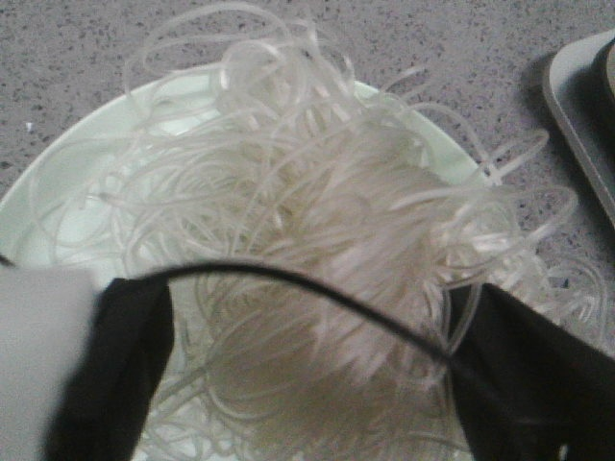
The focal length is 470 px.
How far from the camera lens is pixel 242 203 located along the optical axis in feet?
0.411

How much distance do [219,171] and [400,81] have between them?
9.2 cm

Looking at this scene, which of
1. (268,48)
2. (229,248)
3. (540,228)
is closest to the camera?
(229,248)

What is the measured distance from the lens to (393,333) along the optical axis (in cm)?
9.5

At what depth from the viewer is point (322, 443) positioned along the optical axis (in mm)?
104

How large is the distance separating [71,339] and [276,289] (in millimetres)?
42

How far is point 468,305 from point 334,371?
0.031m

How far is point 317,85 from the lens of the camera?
0.143m

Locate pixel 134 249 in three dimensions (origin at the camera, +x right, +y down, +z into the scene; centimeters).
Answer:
(-5.3, 1.2, 14.4)

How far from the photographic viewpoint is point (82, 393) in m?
0.072

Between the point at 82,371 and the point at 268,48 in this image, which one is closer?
the point at 82,371

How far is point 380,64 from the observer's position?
190 millimetres

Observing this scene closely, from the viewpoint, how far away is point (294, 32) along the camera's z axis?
0.618 ft

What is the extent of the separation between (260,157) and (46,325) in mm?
66

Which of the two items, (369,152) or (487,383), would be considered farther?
(369,152)

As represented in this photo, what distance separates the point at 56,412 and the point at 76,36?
15.4cm

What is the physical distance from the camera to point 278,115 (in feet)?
0.440

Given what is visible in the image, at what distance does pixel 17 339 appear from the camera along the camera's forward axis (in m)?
0.082

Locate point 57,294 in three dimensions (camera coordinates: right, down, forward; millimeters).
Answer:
(-50, 17, 95)

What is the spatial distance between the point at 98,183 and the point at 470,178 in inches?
4.97

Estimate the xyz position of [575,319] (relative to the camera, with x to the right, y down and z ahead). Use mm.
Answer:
(98, 40, 174)

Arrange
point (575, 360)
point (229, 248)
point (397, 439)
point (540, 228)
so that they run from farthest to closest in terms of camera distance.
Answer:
point (540, 228) > point (229, 248) > point (397, 439) > point (575, 360)

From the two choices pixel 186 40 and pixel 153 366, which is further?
pixel 186 40
